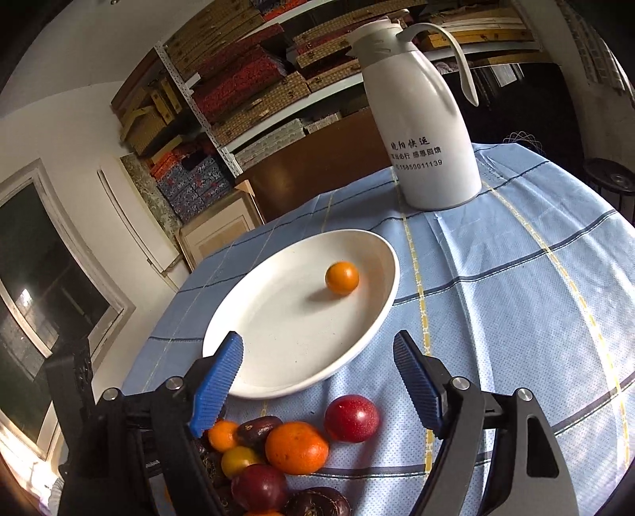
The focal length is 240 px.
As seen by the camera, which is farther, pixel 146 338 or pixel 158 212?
pixel 158 212

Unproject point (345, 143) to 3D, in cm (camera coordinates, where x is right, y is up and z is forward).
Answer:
(11.8, 58.1, 101.2)

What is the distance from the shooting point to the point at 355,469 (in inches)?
5.09

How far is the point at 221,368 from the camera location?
0.281ft

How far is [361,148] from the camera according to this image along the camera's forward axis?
1008 millimetres

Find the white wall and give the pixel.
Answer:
(79, 131)

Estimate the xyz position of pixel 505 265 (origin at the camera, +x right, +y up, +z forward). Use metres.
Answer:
(0.186, 0.005, 0.192)

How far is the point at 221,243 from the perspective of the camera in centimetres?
133.0

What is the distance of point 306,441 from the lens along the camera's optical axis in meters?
0.136

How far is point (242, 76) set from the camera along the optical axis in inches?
30.82

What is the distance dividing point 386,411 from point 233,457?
0.412ft

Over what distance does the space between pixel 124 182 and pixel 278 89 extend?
1098 millimetres

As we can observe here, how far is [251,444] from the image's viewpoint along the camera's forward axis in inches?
5.89

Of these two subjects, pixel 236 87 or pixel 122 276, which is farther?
pixel 122 276

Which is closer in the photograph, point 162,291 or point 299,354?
point 299,354

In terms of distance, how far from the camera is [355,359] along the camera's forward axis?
209mm

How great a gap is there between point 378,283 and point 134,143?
1.766 m

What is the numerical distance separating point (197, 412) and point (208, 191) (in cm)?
151.8
